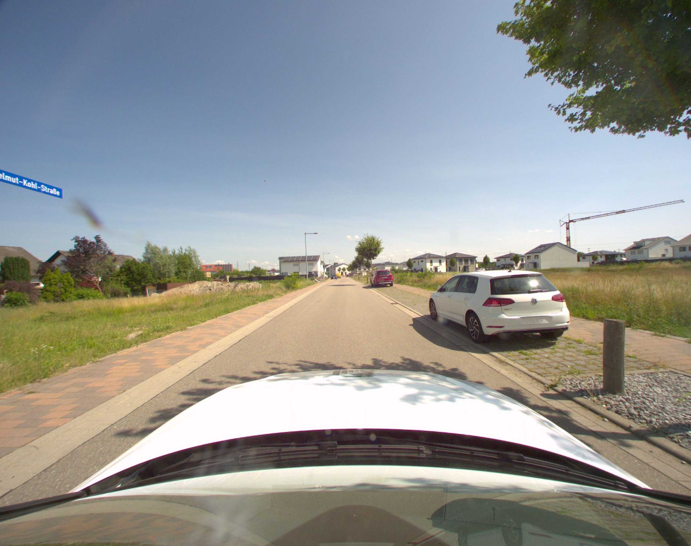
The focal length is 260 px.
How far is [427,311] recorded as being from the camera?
957 cm

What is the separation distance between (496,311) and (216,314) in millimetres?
9159

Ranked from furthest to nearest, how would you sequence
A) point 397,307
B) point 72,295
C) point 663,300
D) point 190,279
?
point 190,279
point 72,295
point 397,307
point 663,300

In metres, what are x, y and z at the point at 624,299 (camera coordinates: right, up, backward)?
(7.88, -0.79, -7.43)

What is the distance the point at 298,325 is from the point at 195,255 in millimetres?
66139

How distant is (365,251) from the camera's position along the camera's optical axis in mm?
30398

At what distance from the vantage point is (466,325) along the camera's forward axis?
591 cm

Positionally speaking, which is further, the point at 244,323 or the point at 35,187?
the point at 244,323

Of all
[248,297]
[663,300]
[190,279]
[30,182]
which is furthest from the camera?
[190,279]

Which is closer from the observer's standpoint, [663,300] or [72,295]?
[663,300]

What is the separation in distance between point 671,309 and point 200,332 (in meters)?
11.1

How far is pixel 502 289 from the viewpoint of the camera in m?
4.99

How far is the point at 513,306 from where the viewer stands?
4.90 metres

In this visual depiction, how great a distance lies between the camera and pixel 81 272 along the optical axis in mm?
35438

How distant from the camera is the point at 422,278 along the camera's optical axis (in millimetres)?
23292

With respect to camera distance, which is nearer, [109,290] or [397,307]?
[397,307]

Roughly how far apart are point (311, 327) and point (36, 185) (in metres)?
5.65

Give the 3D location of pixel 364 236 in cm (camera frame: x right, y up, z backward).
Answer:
(173, 426, -3186)

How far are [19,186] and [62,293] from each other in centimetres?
3906

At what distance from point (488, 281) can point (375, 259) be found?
2628 centimetres

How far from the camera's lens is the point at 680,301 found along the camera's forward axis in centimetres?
576

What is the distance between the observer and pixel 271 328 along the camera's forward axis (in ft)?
23.6

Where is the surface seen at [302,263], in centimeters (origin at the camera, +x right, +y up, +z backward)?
(-1431, 235, -7797)
